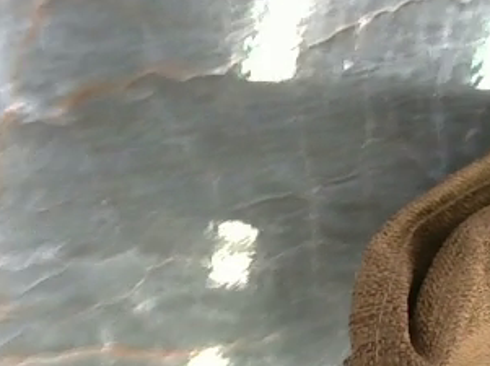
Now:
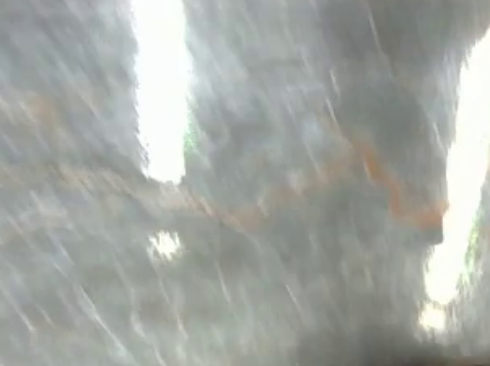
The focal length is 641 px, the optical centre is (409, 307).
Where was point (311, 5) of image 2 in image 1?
out of view
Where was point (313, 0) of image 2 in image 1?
out of view
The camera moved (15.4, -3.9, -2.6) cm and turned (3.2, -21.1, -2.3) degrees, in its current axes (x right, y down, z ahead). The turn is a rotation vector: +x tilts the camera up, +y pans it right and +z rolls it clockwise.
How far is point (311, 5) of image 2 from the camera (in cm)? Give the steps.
Match in image 1: out of view, so can't triangulate
Depth ~ 13.6 cm
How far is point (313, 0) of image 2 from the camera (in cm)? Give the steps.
Match in image 1: out of view, so can't triangulate
Depth ~ 13.6 cm
